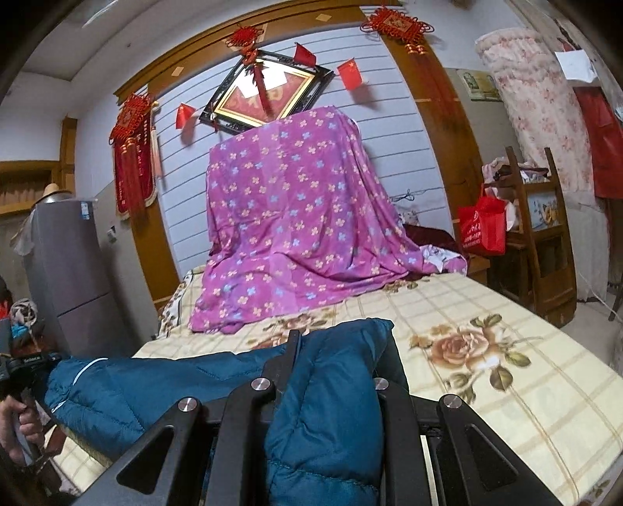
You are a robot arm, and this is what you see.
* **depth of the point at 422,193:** 1.232 m.
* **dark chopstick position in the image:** Not visible.
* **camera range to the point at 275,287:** 1.080 m.
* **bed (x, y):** 506,389
